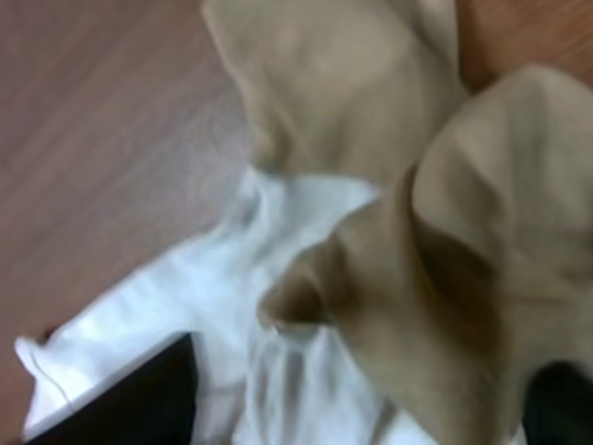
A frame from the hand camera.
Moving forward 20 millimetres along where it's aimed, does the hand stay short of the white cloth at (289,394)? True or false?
True.
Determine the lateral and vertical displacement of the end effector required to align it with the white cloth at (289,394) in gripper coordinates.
Go 24 millimetres left and 48 millimetres down.
